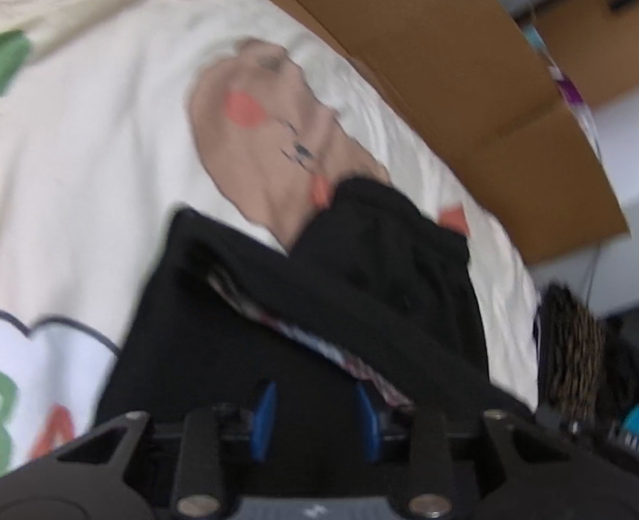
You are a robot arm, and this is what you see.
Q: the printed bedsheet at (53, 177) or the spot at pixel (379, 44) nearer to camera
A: the printed bedsheet at (53, 177)
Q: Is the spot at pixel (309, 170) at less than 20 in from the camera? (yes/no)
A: yes
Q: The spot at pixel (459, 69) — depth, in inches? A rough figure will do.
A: roughly 19 in
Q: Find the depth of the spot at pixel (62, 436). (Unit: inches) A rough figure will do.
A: roughly 5 in
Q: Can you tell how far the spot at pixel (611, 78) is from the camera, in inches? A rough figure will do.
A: roughly 23 in
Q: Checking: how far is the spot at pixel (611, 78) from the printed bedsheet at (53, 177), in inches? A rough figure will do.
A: roughly 37 in
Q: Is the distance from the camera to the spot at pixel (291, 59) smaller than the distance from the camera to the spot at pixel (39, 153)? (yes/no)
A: no
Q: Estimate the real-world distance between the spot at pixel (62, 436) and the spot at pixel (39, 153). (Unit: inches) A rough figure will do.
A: roughly 6 in
